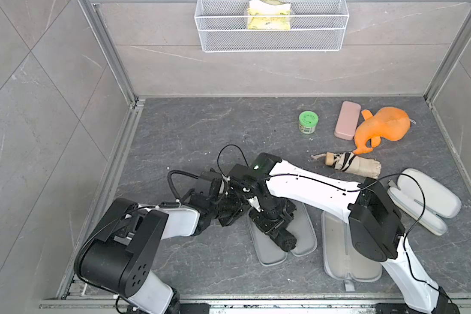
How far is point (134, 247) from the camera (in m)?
0.470
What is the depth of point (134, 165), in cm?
104.1
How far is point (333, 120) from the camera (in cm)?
115.9
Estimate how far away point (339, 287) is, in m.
0.804
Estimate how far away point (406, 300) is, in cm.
64.5
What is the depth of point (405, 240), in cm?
57.0
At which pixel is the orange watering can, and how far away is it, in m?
(392, 123), 1.056 m
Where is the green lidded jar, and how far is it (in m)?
(308, 119), 1.102 m
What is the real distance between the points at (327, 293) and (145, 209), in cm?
53.5
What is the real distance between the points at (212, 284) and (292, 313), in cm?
21.5
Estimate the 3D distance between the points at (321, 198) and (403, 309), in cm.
44.2
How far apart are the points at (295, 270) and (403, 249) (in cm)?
34.6
